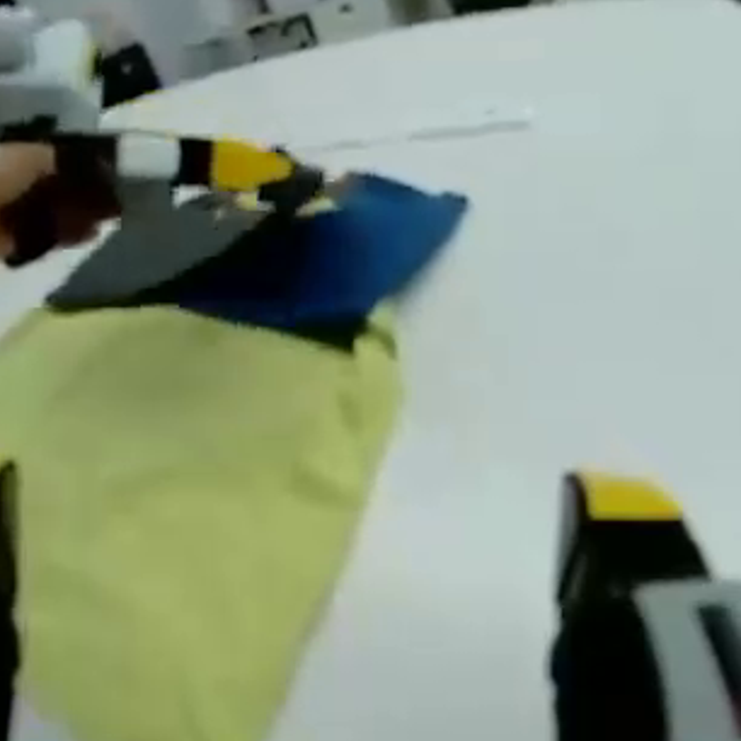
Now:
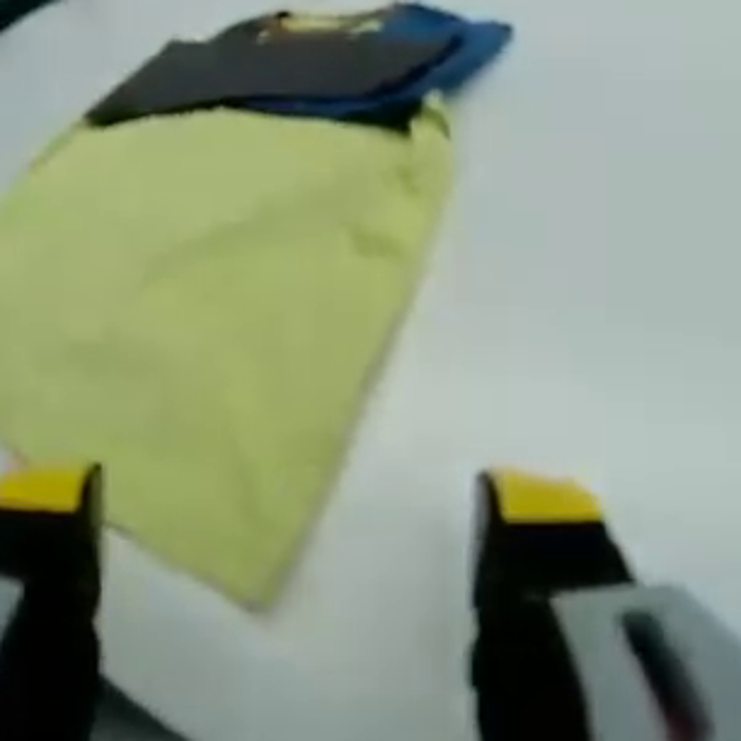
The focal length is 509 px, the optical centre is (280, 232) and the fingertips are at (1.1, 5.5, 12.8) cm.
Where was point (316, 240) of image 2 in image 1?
[258, 481]
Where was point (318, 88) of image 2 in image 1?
[266, 293]
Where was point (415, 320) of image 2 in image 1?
[352, 572]
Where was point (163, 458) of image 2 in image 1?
[122, 691]
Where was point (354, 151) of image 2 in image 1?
[299, 372]
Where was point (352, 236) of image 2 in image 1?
[294, 476]
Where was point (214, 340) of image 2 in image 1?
[163, 582]
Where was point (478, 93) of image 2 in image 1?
[429, 288]
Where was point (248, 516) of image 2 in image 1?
out of view
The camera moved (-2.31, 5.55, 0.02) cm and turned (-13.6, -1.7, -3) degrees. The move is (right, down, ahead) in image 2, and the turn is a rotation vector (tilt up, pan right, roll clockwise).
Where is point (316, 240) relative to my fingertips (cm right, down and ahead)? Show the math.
Match in image 1: (258, 481)
Lens distortion: too large to triangulate
Estimated depth: about 22.9 cm
Right of the camera = (x - centre x) * depth / focal length = (316 - 280) * 22.9 / 509 = 1.6 cm
Down from the camera = (y - centre y) * depth / focal length = (240 - 232) * 22.9 / 509 = 0.4 cm
Offset = (right, down, depth) - fingertips = (1.6, 0.4, 22.9) - (1.1, 5.5, 12.8) = (0.5, -5.1, 10.1) cm
If I closed now, would that point be between the fingertips? no
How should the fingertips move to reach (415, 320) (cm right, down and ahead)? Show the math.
Match in image 1: (352, 572)
Lens distortion: too large to triangulate
Estimated depth: about 18.2 cm
Right of the camera: about 5.0 cm
Down from the camera: about 3.3 cm
Offset = (right, down, depth) - fingertips = (5.0, 3.3, 18.2) - (1.1, 5.5, 12.8) = (3.9, -2.2, 5.4) cm
If I closed now, would that point be between the fingertips? no
